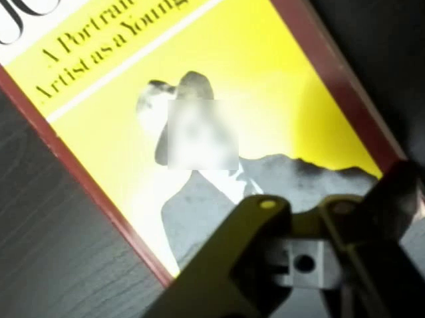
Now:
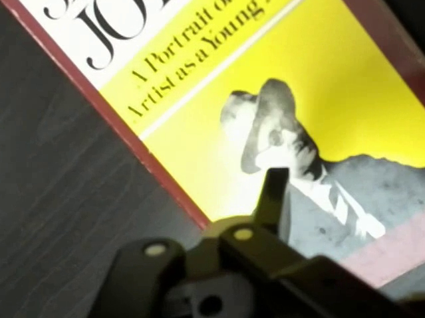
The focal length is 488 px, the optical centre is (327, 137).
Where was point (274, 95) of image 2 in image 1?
[193, 88]
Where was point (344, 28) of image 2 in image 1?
[268, 27]
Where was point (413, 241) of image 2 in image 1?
hidden
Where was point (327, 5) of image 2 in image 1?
[253, 3]
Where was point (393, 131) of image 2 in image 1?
[310, 134]
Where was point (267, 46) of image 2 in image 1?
[189, 38]
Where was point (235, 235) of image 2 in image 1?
on the gripper
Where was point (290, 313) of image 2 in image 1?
on the gripper
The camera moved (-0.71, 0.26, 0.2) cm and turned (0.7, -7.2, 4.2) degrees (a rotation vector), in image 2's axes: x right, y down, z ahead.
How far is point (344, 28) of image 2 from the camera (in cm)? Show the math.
In image 1: (268, 27)
Lens distortion: small
Without the rotation = (268, 27) rotated by (-0.7, 7.2, -4.2) degrees = (322, 36)
Shift in x = 322 - 344 = -22 px
Pixels from centre = 322 - 327 = -5 px
Depth = (focal length × move right - pixels from centre × move ahead) / shift = (488 × (-0.71) - (-5) × 0.2) / (-22) = (-346.48 - (-1)) / (-22) = -345.48 / (-22) = 15.7 cm
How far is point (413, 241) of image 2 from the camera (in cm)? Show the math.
In image 1: hidden, so can't triangulate
Estimated depth ≈ 18.5 cm
